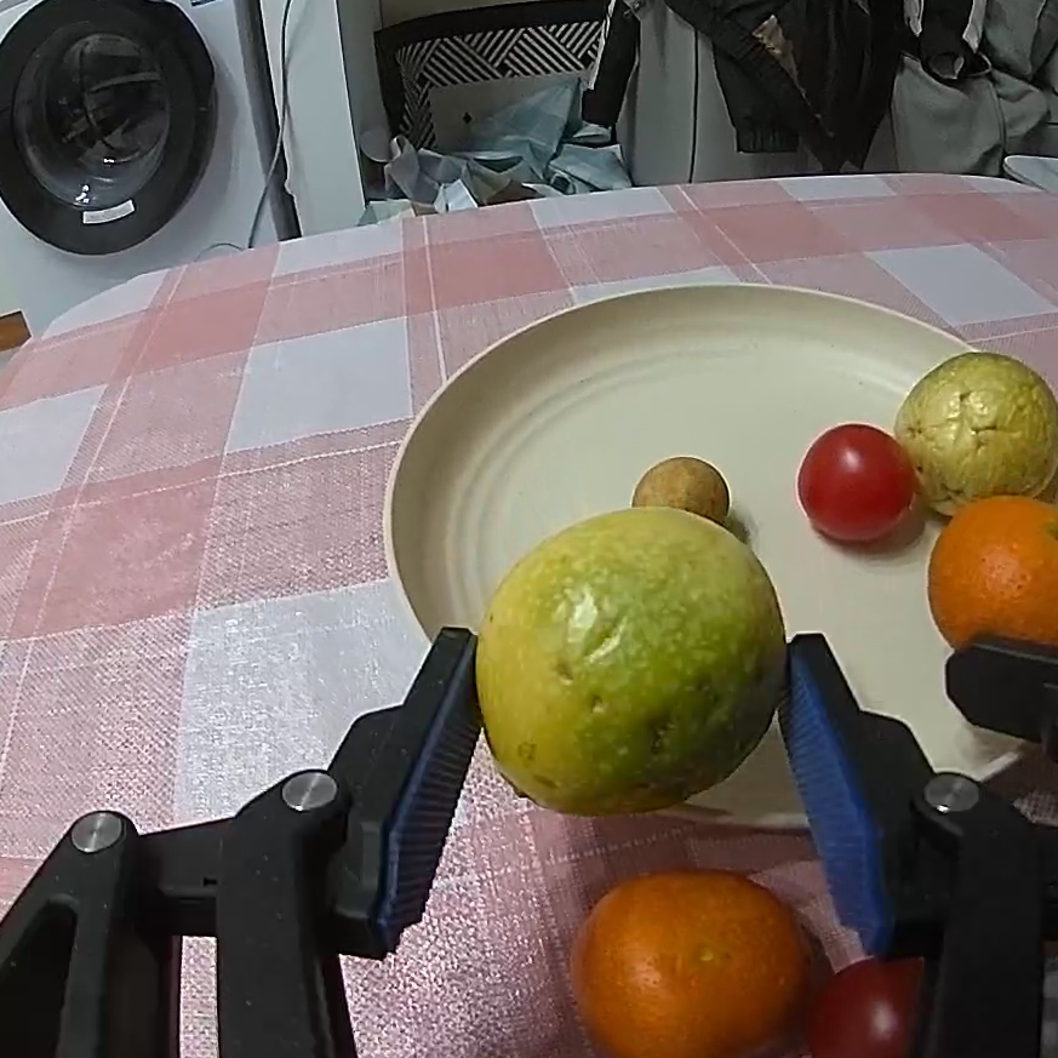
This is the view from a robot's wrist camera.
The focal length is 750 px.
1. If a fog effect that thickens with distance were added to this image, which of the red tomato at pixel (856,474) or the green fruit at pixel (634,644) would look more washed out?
the red tomato
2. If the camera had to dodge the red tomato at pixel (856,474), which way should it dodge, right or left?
left
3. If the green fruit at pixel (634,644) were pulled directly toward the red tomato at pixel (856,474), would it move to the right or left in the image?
right
